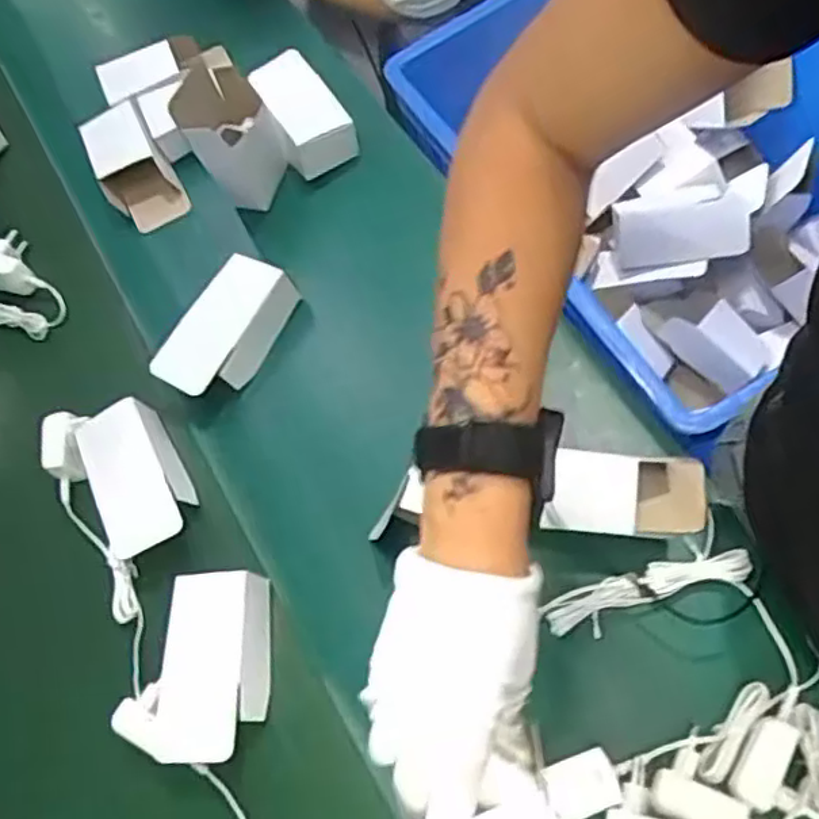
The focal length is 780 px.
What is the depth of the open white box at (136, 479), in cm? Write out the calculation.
Endpoints: (100, 411), (165, 541)
True span ≈ 13.1 cm
Span in the image = sqrt((165 - 100)^2 + (541 - 411)^2) = 145 px
Distance = focal length * true span / span in the image = 780 * 13.1 / 145 = 70.5 cm
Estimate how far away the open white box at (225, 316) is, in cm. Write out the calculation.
Endpoints: (276, 266), (183, 393)
True span ≈ 14.7 cm
Span in the image = sqrt((276 - 183)^2 + (393 - 266)^2) = 157 px
Distance = focal length * true span / span in the image = 780 * 14.7 / 157 = 73.0 cm
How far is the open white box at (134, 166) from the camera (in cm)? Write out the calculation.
Endpoints: (98, 114), (164, 226)
True span ≈ 14.2 cm
Span in the image = sqrt((164 - 98)^2 + (226 - 114)^2) = 130 px
Distance = focal length * true span / span in the image = 780 * 14.2 / 130 = 85.2 cm
